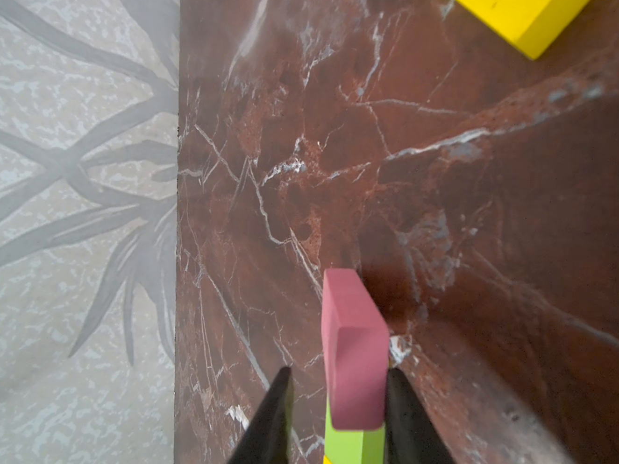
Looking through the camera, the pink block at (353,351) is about 8.7 cm away.
